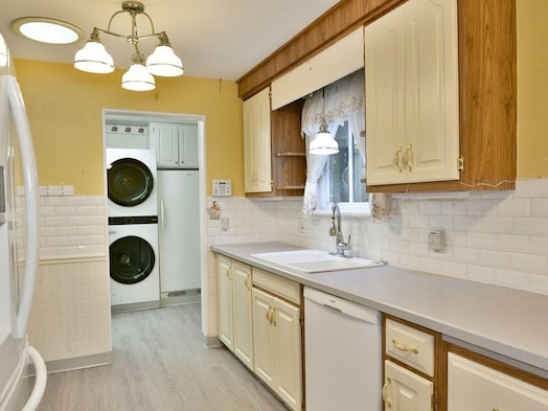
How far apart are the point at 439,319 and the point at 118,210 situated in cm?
403

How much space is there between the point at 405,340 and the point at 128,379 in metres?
2.33

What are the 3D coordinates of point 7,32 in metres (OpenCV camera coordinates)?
(-1.71, -1.11, 2.47)

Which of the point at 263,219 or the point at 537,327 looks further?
the point at 263,219

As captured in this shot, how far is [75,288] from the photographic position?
3116 millimetres

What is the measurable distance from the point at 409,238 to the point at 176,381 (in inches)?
78.4

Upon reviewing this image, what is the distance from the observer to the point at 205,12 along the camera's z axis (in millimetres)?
2286

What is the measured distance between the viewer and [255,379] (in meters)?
2.87

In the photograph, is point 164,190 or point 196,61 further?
point 164,190

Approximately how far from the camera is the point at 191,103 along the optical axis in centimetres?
348

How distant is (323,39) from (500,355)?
6.33 feet

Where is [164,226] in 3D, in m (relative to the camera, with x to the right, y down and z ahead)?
(-1.35, 0.26, 4.75)

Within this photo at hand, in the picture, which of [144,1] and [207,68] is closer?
[144,1]

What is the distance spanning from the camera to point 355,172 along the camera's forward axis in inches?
107

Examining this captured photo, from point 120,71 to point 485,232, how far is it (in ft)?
9.75

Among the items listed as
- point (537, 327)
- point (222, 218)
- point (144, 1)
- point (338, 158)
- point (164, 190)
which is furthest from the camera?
point (164, 190)

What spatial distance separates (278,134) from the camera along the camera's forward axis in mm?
3115

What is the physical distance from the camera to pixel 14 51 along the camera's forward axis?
2.80 meters

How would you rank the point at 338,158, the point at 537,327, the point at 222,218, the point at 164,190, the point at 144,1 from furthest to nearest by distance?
the point at 164,190
the point at 222,218
the point at 338,158
the point at 144,1
the point at 537,327

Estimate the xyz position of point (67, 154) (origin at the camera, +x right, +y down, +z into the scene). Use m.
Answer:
(-1.66, -0.41, 3.07)

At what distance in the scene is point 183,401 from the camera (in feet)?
8.46

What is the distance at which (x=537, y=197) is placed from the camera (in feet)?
4.98

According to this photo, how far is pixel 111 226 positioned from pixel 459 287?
3879mm
